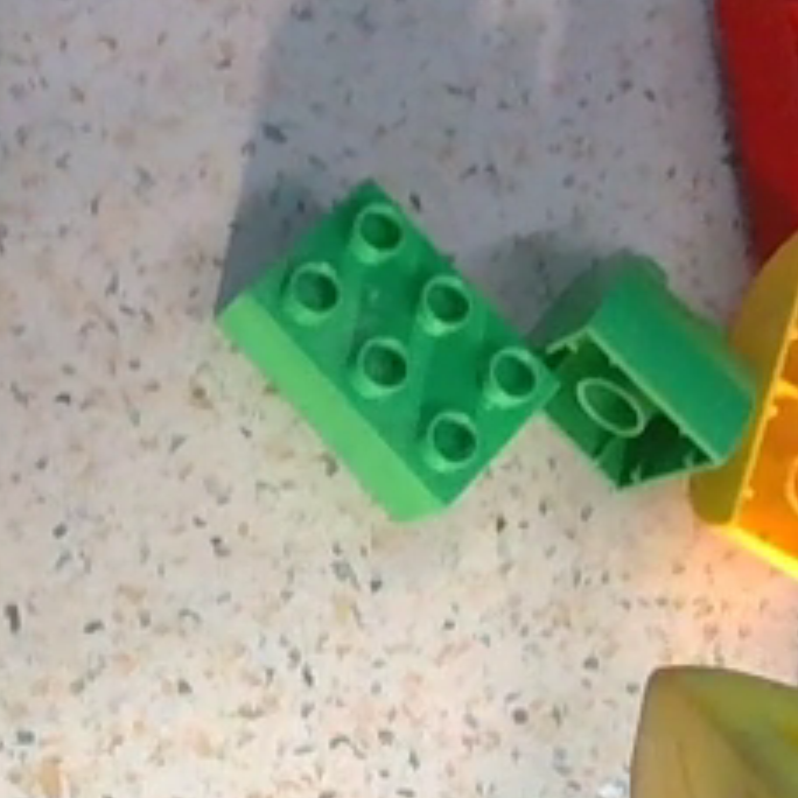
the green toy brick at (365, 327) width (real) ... 4.6 cm
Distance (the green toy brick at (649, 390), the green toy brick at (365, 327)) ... 4.7 cm
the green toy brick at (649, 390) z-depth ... 21.9 cm
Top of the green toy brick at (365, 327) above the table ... 2.3 cm
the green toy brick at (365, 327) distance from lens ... 22.2 cm
